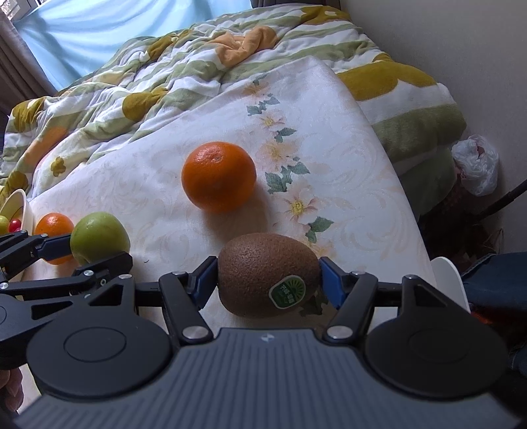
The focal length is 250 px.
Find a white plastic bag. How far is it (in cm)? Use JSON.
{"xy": [474, 155], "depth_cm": 43.5}
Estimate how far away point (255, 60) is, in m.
0.626
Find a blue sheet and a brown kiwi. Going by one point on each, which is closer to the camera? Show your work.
Blue sheet: at (85, 42), depth ≈ 88.2 cm
Brown kiwi: at (267, 274), depth ≈ 11.3 cm
Comparison: 11.3 < 88.2
Answer: brown kiwi
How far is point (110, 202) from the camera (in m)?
0.225
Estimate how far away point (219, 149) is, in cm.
17.3
